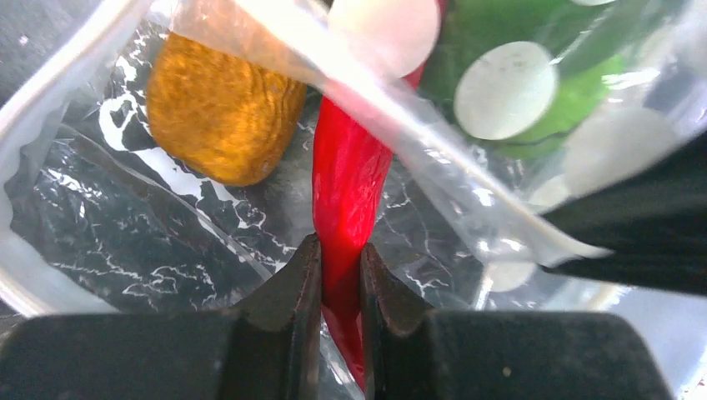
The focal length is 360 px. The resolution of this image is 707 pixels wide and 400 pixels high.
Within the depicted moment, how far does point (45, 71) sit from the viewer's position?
0.412ft

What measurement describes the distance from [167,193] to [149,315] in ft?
0.44

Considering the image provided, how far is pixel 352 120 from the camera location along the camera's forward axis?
0.365ft

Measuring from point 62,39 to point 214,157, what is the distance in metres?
0.07

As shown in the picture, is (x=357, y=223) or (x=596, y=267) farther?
(x=357, y=223)

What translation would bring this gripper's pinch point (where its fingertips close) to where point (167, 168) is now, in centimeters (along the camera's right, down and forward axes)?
(-7.4, -3.2, 0.2)

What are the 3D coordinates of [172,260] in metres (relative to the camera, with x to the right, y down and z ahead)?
(-0.078, 0.026, 0.161)

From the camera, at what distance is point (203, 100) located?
0.11 meters

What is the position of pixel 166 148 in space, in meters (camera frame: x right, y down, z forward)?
(-0.060, -0.018, 0.120)

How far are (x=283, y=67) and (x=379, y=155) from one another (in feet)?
0.13

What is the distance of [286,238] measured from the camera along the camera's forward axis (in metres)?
0.19

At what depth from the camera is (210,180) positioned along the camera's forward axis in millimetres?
161

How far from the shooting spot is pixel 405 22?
94 millimetres

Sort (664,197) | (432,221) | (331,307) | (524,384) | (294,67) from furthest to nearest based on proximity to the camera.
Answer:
(432,221)
(331,307)
(294,67)
(664,197)
(524,384)

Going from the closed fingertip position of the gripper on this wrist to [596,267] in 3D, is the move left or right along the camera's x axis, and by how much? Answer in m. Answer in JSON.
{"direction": "right", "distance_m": 0.056}

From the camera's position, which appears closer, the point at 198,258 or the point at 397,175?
the point at 198,258

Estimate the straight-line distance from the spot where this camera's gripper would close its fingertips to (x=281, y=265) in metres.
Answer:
0.05

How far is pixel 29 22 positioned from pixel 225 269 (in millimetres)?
118

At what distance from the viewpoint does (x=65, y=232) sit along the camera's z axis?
0.456 feet

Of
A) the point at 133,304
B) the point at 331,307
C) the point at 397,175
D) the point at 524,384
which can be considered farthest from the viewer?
the point at 397,175

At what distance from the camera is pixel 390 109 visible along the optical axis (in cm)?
10.4

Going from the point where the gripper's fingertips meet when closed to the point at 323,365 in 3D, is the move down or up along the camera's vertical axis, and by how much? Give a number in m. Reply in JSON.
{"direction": "down", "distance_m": 0.080}

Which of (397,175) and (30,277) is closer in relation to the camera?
(30,277)

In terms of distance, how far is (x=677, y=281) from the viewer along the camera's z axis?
6.5 cm

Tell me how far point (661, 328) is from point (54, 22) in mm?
689

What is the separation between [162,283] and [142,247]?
0.064ft

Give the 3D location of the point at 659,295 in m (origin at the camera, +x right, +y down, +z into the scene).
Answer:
(0.402, 0.118, 0.458)
